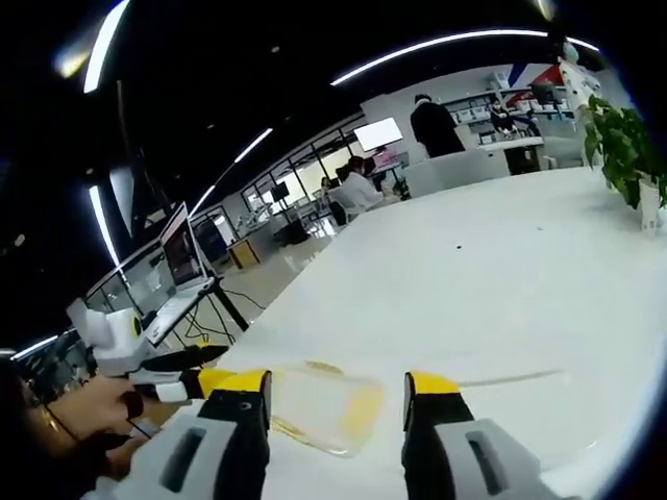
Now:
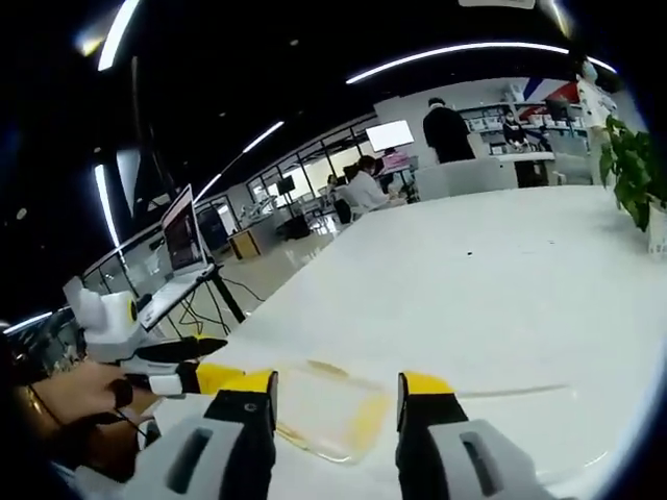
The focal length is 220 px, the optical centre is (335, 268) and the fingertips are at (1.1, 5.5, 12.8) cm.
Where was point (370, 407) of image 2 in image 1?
[364, 401]
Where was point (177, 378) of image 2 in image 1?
[181, 385]
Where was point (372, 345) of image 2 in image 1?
[366, 343]
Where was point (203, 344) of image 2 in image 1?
[206, 351]
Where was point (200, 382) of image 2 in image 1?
[203, 388]
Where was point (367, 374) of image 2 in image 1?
[361, 370]
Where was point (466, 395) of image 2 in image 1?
[463, 385]
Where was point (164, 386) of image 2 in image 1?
[170, 394]
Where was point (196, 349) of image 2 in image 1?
[199, 357]
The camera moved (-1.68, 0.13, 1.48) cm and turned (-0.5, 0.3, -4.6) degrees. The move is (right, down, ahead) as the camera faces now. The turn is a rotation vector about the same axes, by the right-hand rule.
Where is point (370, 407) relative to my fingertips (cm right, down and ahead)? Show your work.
Match in image 1: (364, 401)
Lens distortion: too large to triangulate
Depth ≈ 20.5 cm
Right of the camera ≈ 3.9 cm
Down from the camera ≈ 15.4 cm
From the fingertips = (right, down, depth) - fingertips = (3.9, 15.4, 20.5) - (1.1, 5.5, 12.8) = (2.8, 9.9, 7.7) cm
Between the fingers? no
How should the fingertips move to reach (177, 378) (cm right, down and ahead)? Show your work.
Match in image 1: (181, 385)
Lens distortion: too large to triangulate
Depth ≈ 14.9 cm
Right of the camera ≈ -15.0 cm
Down from the camera ≈ 10.5 cm
From the fingertips = (right, down, depth) - fingertips = (-15.0, 10.5, 14.9) - (1.1, 5.5, 12.8) = (-16.1, 5.0, 2.1) cm
Between the fingers? no
